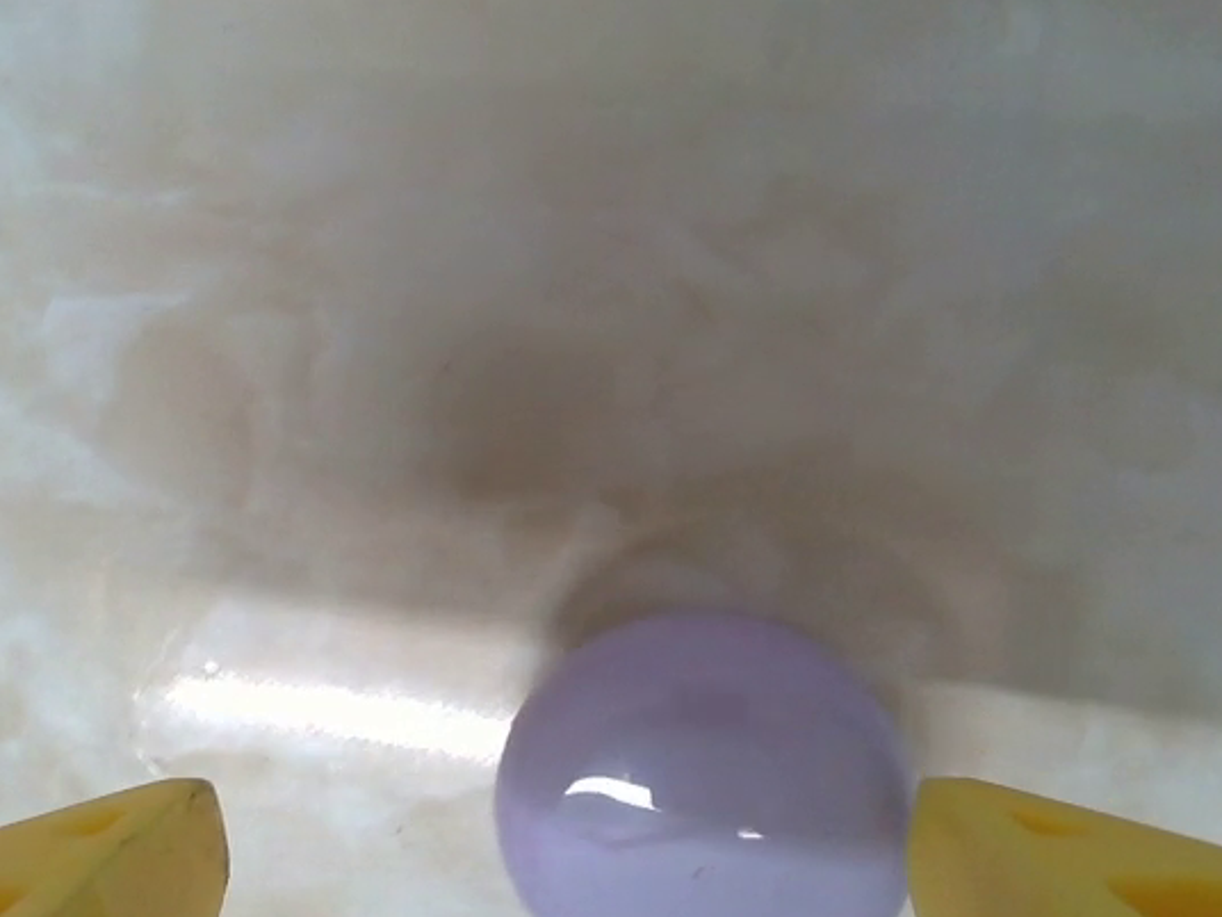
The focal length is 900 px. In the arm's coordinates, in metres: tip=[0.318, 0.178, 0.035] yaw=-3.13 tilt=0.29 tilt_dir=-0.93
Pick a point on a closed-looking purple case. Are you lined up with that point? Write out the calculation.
Closed-looking purple case: at (705, 810)
Where the gripper would land: (580, 779)
Error right in the image: about 0.014 m
Error up in the image: about -0.001 m
Image right, in the arm's axes = (cos(yaw), sin(yaw)) = (cos(-3.13), sin(-3.13)) = (-1.000, -0.012)
Image up, in the arm's axes = (-sin(yaw), cos(yaw)) = (0.012, -1.000)
Move = error right * image right + error up * image up = 0.014 * (-1.000, -0.012) + (-0.001) * (0.012, -1.000) = (-0.014, 0.001) m
Goal = tip + move = (0.318, 0.178) + (-0.014, 0.001) = (0.304, 0.179) m
Distance to move = sqrt((-0.014)^2 + 0.001^2) = 0.014 m
Lined up (within 0.02 m)? 0.014 < 0.02, so yes
